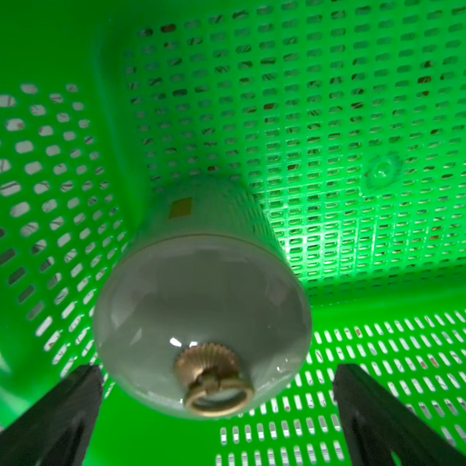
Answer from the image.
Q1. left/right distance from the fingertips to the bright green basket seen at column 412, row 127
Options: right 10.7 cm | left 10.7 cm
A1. right 10.7 cm

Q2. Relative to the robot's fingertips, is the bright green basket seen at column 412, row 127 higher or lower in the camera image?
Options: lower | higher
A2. higher

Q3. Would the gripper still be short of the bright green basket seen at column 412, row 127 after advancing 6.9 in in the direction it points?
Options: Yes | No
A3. No

